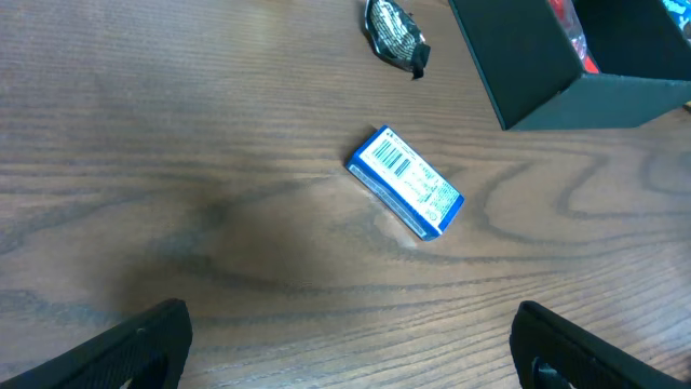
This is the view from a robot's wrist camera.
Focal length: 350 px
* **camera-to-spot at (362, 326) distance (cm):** 21
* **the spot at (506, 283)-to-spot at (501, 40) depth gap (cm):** 6
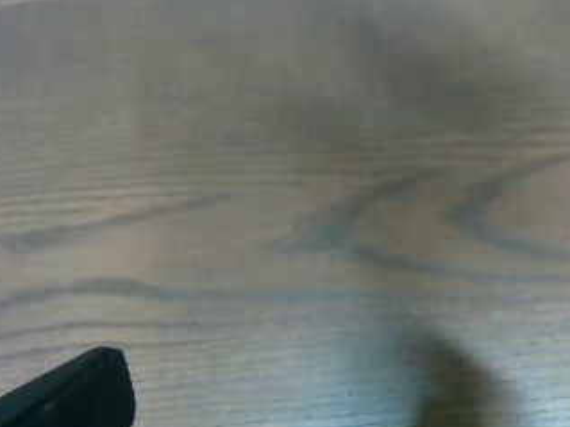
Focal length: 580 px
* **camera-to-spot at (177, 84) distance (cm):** 44
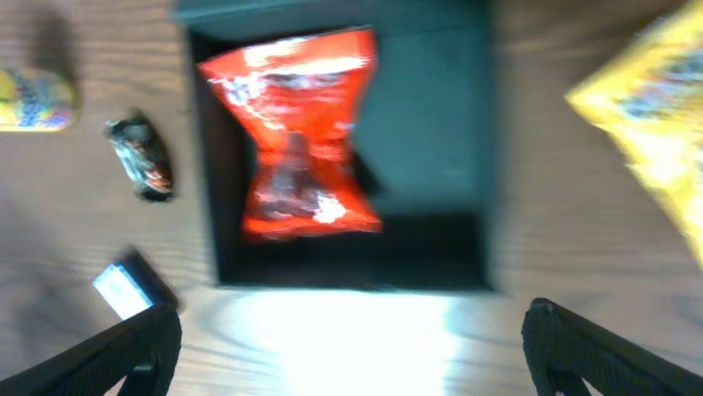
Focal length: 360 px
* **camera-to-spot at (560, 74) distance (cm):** 26
